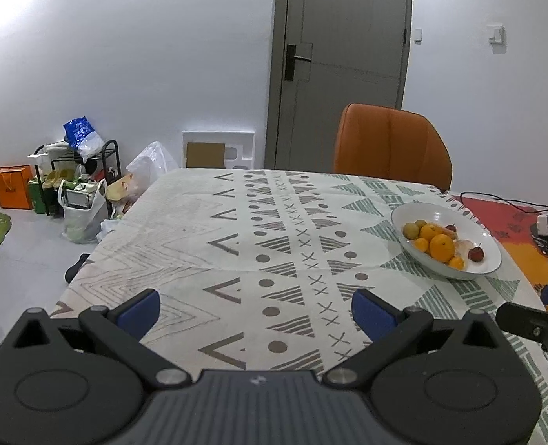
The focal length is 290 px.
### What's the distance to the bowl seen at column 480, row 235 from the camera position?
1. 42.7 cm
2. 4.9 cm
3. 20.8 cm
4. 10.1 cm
1

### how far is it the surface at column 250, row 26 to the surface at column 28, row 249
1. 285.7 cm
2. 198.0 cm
2

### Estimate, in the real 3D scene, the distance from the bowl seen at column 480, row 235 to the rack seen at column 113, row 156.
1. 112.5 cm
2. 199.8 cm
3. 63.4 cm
2

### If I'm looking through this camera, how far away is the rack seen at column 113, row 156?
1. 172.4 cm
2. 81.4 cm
1

